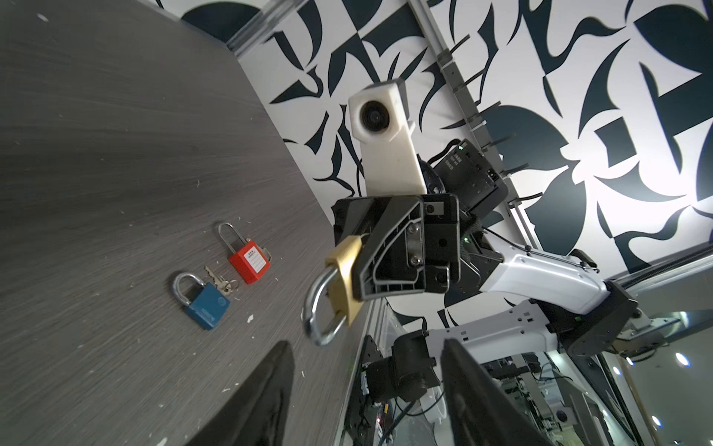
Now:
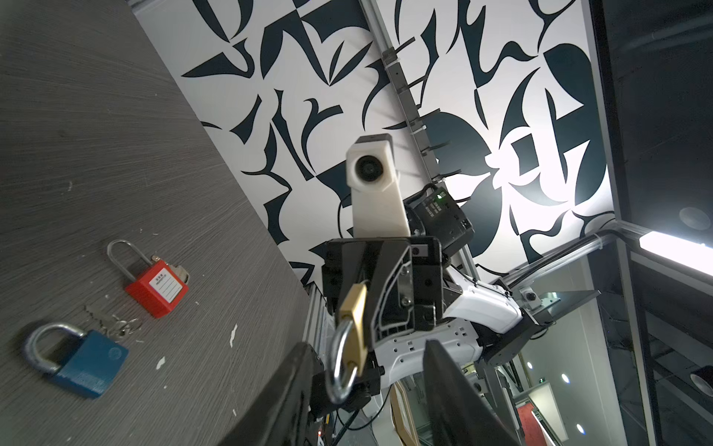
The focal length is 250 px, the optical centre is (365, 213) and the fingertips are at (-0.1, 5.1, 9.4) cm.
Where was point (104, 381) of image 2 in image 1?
[215, 319]
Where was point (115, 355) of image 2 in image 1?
[221, 302]
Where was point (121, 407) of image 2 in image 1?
[225, 342]
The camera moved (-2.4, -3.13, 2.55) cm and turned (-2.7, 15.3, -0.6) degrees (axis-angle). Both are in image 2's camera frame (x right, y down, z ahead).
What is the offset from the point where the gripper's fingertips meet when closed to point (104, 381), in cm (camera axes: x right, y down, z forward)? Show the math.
Match in image 1: (215, 319)
Lens distortion: small
Without the rotation = (215, 319) rotated by (2.7, -15.3, 0.6) degrees = (107, 326)
Shift in y = 326 - 381 = -55 px
Pixels from centre = 326 - 213 = 113 px
Depth = (focal length * move down - pixels from centre * move ahead) / shift = (250 * (-3.13) - 113 * 2.55) / (-55) = (-782.5 - 288.15) / (-55) = -1070.65 / (-55) = 19.5 cm
Right of the camera: about -20.4 cm
Down from the camera: about 12.3 cm
From the fingertips = (right, down, depth) - fingertips = (-20.4, 12.3, 19.5) - (-0.1, 5.1, 9.4) = (-20.3, 7.2, 10.1) cm
Between the fingers? no
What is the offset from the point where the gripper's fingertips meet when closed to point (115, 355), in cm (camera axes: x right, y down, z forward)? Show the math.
Match in image 1: (221, 302)
Lens distortion: small
Without the rotation = (221, 302) rotated by (2.7, -15.3, 0.6) degrees = (116, 305)
Shift in y = 305 - 355 = -50 px
Pixels from centre = 305 - 213 = 92 px
Depth = (focal length * move down - pixels from centre * move ahead) / shift = (250 * (-3.13) - 92 * 2.55) / (-50) = (-782.5 - 234.6) / (-50) = -1017.1 / (-50) = 20.3 cm
Right of the camera: about -20.4 cm
Down from the camera: about 10.8 cm
From the fingertips = (right, down, depth) - fingertips = (-20.4, 10.8, 20.3) - (-0.1, 5.1, 9.4) = (-20.3, 5.7, 10.9) cm
Between the fingers? no
